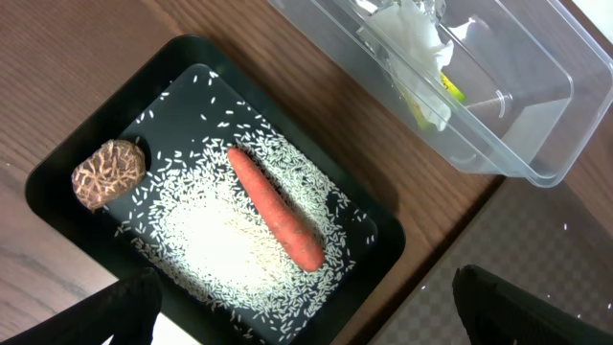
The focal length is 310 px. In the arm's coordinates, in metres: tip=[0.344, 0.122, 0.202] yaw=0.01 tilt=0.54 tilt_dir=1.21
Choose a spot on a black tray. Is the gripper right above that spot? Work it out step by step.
Black tray: at (86, 228)
Going straight down, the gripper lands at: (261, 218)
Error right in the picture ≈ -0.148 m
Error up in the picture ≈ -0.010 m
Picture right, in the arm's axes = (cos(yaw), sin(yaw)) = (cos(0.01), sin(0.01)) = (1.000, 0.010)
Picture up, in the arm's axes = (-sin(yaw), cos(yaw)) = (-0.010, 1.000)
Move = error right × picture right + error up × picture up = -0.148 × (1.000, 0.010) + (-0.010) × (-0.010, 1.000) = (-0.148, -0.011) m
Goal = tip + move = (0.344, 0.122) + (-0.148, -0.011) = (0.196, 0.111) m
Distance to move = √((-0.148)² + (-0.011)²) = 0.148 m
Lined up (within 0.02 m)? 0.148 ≥ 0.02, so no
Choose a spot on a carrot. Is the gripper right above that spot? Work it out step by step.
Carrot: at (294, 236)
Going straight down, the gripper lands at: (261, 218)
Error right in the picture ≈ 0.029 m
Error up in the picture ≈ -0.014 m
Picture right, in the arm's axes = (cos(yaw), sin(yaw)) = (cos(0.01), sin(0.01)) = (1.000, 0.010)
Picture up, in the arm's axes = (-sin(yaw), cos(yaw)) = (-0.010, 1.000)
Move = error right × picture right + error up × picture up = 0.029 × (1.000, 0.010) + (-0.014) × (-0.010, 1.000) = (0.029, -0.014) m
Goal = tip + move = (0.344, 0.122) + (0.029, -0.014) = (0.373, 0.108) m
Distance to move = √(0.029² + (-0.014)²) = 0.032 m
Lined up (within 0.02 m)? 0.032 ≥ 0.02, so no
